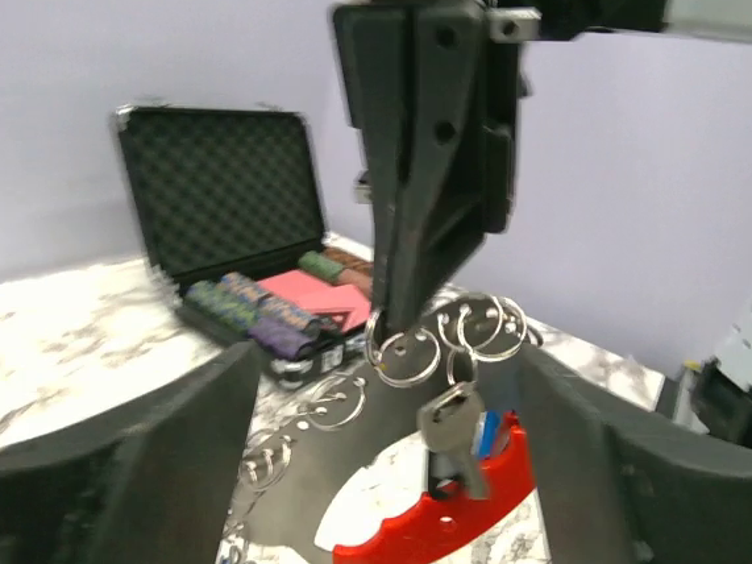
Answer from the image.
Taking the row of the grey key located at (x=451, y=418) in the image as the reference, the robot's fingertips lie above it.
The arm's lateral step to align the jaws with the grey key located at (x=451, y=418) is 2 cm right.
